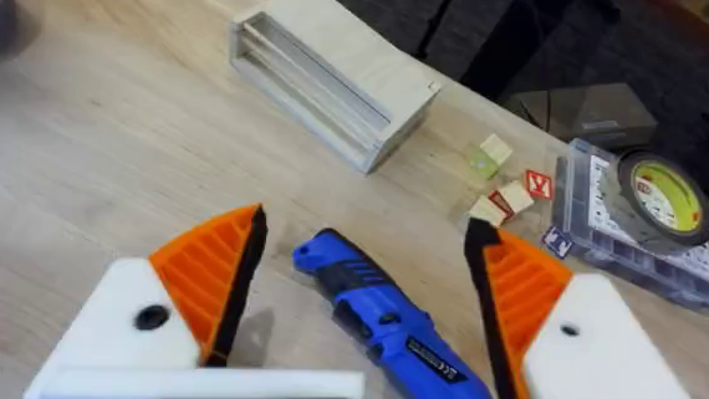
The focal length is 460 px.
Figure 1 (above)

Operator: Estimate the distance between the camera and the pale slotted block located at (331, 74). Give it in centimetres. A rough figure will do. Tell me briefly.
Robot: About 43cm from the camera.
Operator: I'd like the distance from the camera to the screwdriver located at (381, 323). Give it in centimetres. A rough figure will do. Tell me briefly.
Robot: Somewhere near 33cm.
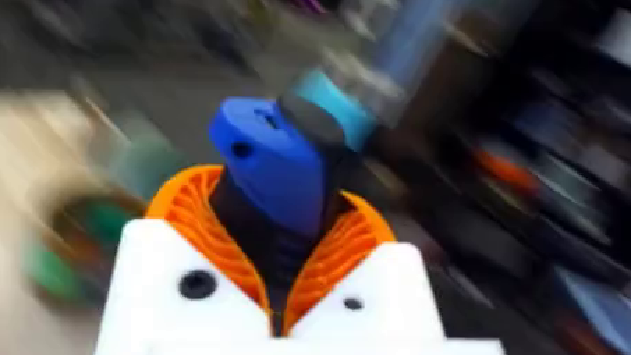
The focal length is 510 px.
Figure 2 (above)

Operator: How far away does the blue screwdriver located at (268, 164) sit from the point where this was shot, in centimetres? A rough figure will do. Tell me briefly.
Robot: Estimated at 16cm.
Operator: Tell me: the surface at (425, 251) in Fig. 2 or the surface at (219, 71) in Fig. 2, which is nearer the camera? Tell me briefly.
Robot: That's the surface at (425, 251) in Fig. 2.
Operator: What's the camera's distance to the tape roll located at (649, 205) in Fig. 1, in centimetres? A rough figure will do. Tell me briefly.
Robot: About 48cm from the camera.
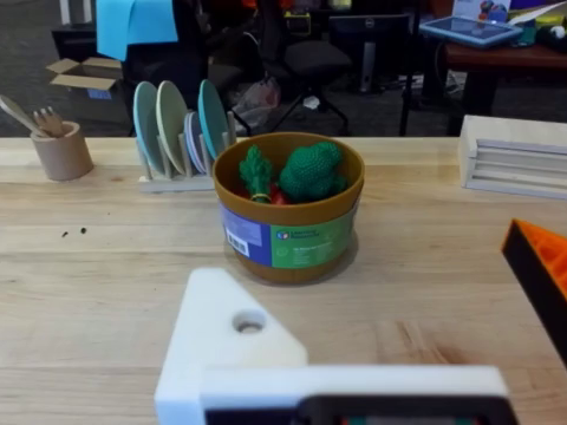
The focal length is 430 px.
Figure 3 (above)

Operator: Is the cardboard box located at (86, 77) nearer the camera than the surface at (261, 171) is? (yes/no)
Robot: No.
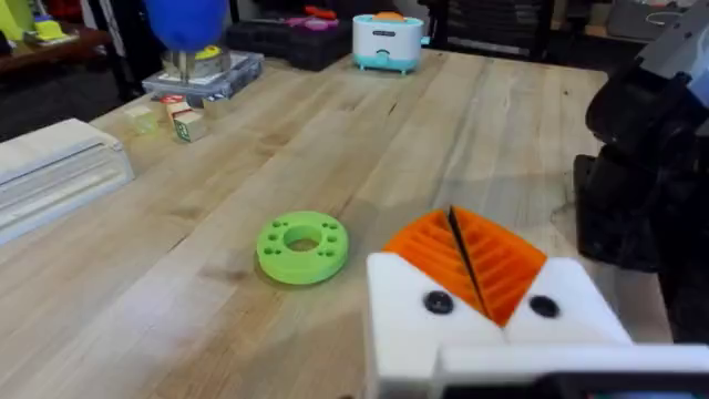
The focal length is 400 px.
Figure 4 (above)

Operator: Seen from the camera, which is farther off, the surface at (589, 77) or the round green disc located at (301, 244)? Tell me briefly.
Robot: The surface at (589, 77) is further.
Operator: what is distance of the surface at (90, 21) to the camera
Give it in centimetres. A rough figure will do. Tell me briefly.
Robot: About 305cm.
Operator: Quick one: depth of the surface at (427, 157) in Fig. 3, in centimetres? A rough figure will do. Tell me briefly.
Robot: Looks like 60cm.
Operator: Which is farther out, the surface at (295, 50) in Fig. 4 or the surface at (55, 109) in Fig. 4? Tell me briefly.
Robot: The surface at (55, 109) in Fig. 4 sits farther back.
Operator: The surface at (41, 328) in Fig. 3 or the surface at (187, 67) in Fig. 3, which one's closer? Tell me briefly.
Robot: Closer: the surface at (41, 328) in Fig. 3
